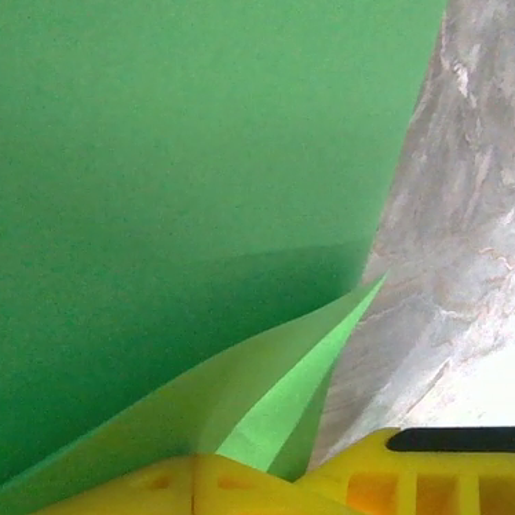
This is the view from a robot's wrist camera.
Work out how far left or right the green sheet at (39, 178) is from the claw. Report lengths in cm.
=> left 1.5 cm
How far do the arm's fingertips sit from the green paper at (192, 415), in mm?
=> about 16 mm
